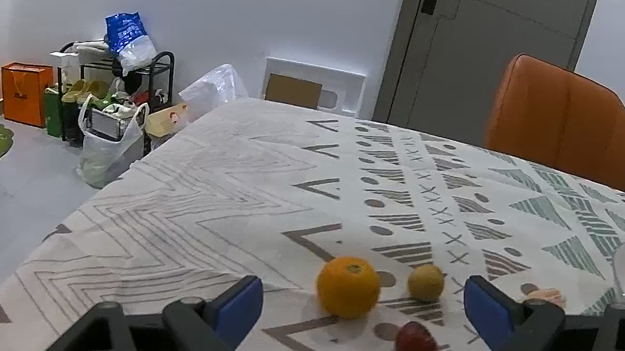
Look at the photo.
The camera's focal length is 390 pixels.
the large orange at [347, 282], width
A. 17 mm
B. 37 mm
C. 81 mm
B
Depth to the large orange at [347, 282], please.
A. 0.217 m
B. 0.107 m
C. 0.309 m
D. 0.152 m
A
